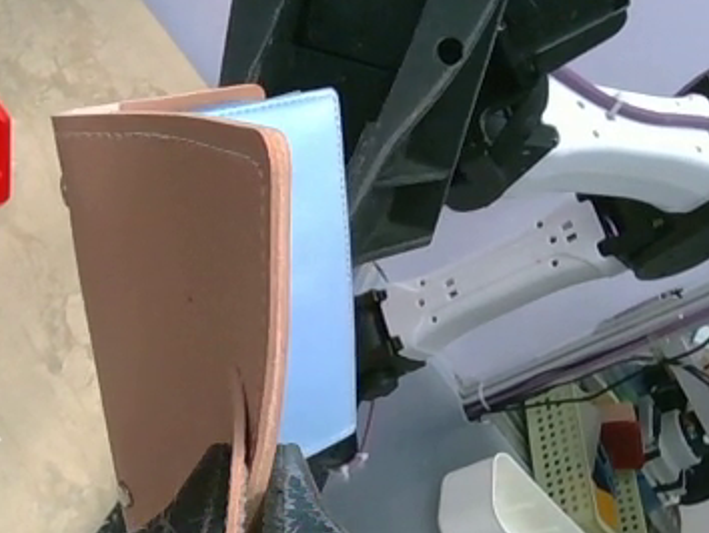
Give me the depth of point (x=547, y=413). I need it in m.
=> 1.174 m
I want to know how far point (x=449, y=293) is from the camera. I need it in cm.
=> 66.5 cm
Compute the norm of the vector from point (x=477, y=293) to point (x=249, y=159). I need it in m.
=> 0.549 m
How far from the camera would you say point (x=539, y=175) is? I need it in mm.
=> 445 mm
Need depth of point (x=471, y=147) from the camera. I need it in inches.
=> 14.7 in
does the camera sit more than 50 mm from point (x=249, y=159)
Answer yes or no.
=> yes
